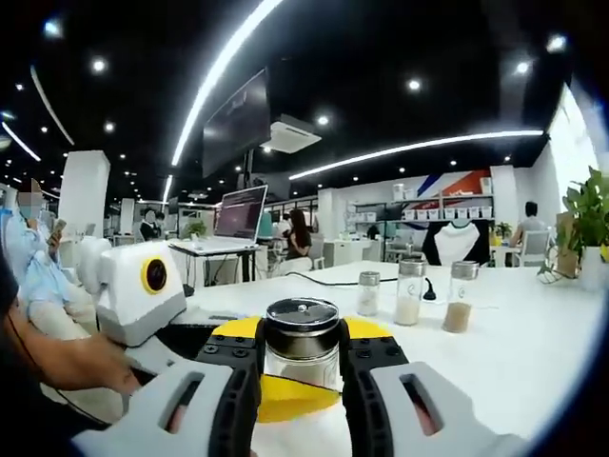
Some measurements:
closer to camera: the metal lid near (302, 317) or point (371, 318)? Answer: the metal lid near (302, 317)
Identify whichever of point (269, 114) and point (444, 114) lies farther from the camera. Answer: point (444, 114)
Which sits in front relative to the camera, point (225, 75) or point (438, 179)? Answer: point (225, 75)
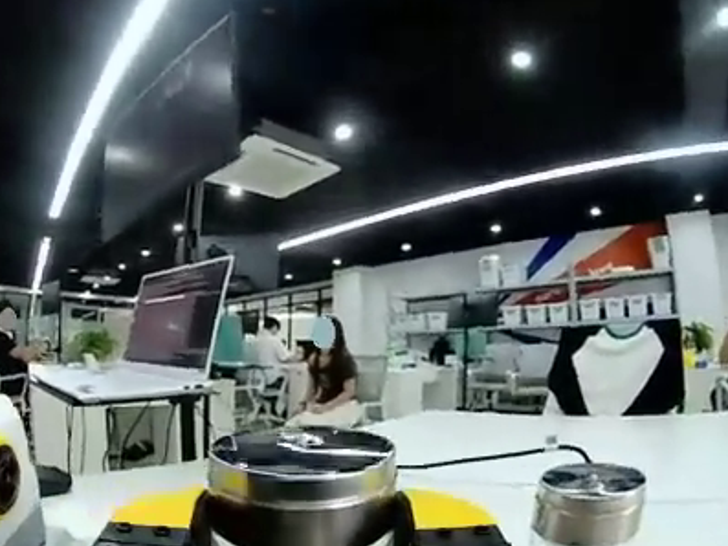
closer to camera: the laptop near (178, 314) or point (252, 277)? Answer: the laptop near (178, 314)
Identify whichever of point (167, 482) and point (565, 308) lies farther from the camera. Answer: point (565, 308)
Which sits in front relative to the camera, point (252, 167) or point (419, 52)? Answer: point (419, 52)
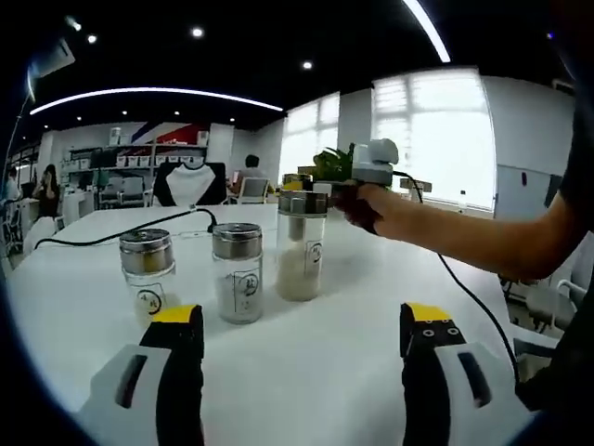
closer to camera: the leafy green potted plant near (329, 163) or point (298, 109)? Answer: the leafy green potted plant near (329, 163)
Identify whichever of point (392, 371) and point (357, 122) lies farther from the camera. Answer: point (357, 122)
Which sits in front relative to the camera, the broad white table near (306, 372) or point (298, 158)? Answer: the broad white table near (306, 372)
